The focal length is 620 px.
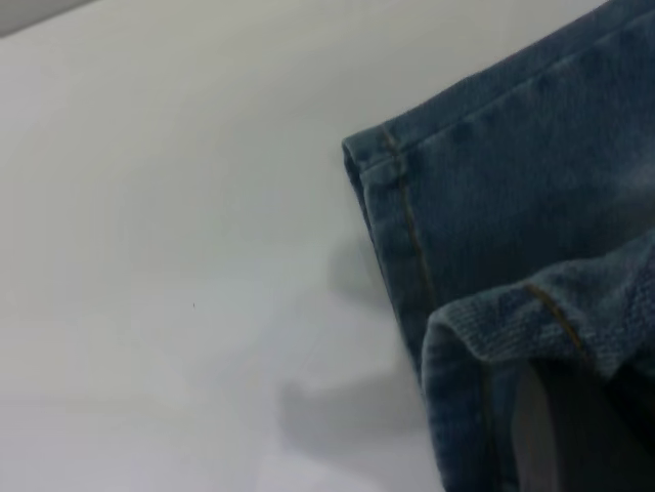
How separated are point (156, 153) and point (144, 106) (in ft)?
0.07

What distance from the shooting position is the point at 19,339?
0.925ft

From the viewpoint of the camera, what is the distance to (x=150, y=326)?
27.5cm

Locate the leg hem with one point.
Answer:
(512, 319)

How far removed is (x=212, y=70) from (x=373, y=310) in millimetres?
130

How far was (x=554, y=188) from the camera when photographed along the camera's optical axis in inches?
9.90

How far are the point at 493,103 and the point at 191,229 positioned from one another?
0.14 meters

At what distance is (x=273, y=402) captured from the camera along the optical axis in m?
0.26

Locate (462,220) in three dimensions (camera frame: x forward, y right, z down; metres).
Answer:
(0.256, 0.052, -0.013)

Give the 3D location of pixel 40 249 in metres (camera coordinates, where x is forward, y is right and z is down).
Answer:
(0.287, -0.133, -0.002)

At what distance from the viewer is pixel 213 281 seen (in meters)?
0.27

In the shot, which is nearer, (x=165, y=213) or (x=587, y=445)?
(x=587, y=445)

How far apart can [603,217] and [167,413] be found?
19.6cm

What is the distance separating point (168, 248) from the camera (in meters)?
0.28

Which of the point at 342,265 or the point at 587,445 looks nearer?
the point at 587,445

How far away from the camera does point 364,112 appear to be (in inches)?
10.71

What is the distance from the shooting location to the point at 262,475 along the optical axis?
0.852 feet
